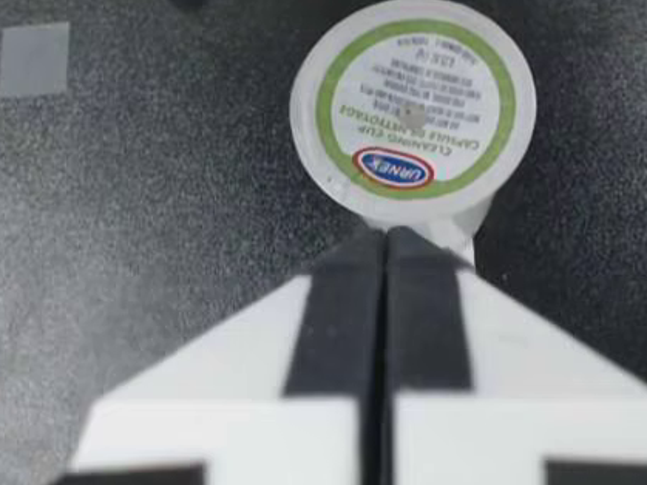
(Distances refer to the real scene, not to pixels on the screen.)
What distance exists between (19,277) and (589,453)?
19.8 centimetres

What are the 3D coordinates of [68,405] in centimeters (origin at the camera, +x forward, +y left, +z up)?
(22.8, 5.8, -3.7)

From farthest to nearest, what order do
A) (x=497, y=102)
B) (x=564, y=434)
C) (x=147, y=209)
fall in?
(x=147, y=209) → (x=497, y=102) → (x=564, y=434)

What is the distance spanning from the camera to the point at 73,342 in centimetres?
23.3

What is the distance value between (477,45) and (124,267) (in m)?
0.099

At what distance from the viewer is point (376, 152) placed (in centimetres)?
19.7

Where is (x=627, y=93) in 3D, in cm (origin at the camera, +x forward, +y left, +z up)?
(23.6, -7.4, 3.6)

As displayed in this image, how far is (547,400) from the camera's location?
7.0 centimetres

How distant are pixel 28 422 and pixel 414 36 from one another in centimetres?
12.3

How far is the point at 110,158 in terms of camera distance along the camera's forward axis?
0.813 ft

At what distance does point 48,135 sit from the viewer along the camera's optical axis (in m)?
0.252

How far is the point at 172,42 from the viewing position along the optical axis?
25.7cm

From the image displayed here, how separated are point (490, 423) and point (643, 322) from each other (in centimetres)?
16.0

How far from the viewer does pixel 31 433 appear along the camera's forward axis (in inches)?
8.92

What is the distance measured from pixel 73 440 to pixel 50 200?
0.198ft

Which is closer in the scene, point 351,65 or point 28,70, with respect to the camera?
point 351,65

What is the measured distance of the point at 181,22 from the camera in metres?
0.259

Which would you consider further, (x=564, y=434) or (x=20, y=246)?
(x=20, y=246)

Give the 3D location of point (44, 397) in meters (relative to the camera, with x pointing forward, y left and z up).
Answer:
(0.229, 0.064, -0.036)

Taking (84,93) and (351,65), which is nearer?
(351,65)

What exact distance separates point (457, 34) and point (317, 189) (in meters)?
0.056

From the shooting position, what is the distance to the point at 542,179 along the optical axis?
0.231 m

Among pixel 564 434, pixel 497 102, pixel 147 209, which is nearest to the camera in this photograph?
pixel 564 434
